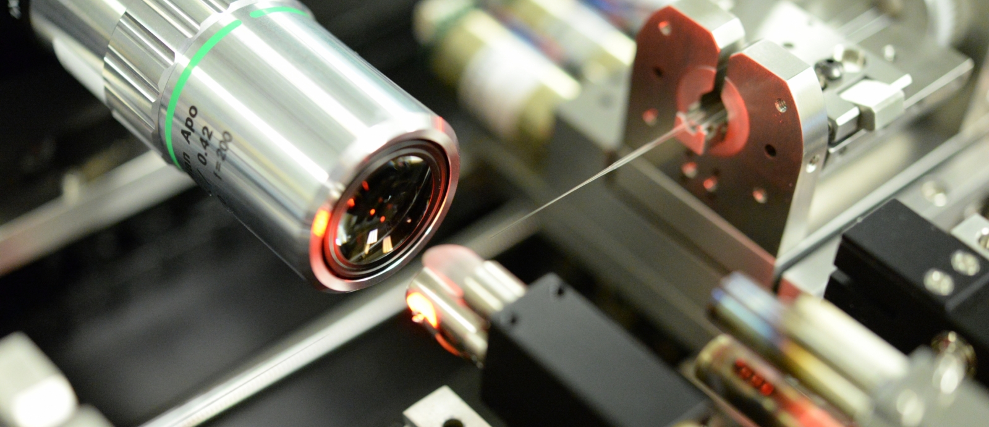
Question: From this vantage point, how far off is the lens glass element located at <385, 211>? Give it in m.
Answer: The lens glass element located at <385, 211> sits about 0.243 m away.

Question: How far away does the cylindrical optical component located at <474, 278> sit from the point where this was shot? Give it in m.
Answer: Depth: 0.261 m.

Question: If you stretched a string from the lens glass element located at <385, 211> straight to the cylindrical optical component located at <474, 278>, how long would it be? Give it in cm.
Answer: Approximately 2.5 cm.

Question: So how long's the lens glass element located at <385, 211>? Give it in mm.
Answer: Looks like 20 mm.

